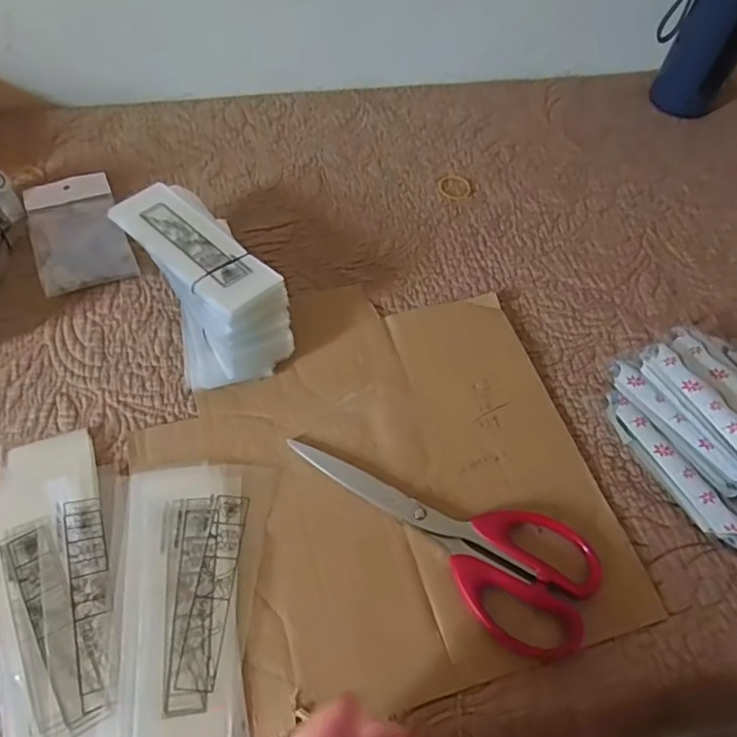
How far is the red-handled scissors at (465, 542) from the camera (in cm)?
35.3
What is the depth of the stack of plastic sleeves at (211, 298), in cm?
42.7
